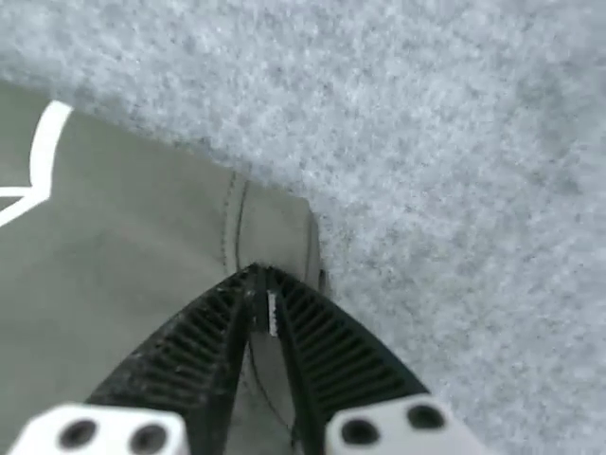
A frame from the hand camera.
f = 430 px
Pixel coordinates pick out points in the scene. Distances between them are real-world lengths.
Determine the distance from the spot at x=315, y=139 to the spot at x=184, y=18.
It comes to 4.9 cm.

distance camera the spot at x=567, y=310
Approximately 15.5 cm.

Distance of the spot at x=184, y=18 from the lens?
11.7 cm, roughly.

Please give distance of the spot at x=199, y=63 from the spot at x=539, y=68.
The distance is about 10.2 cm.

Find the distance between the spot at x=230, y=120 and the camera.
12.5 cm from the camera.

Can you tell how far the spot at x=315, y=139 is from the camera?
The camera is 12.9 cm from the spot at x=315, y=139.

So how far away from us is the spot at x=199, y=63 in this picture?
The camera is 12.0 cm from the spot at x=199, y=63.

Looking at this photo, what's the depth of the spot at x=444, y=16?
12.5 cm, roughly.

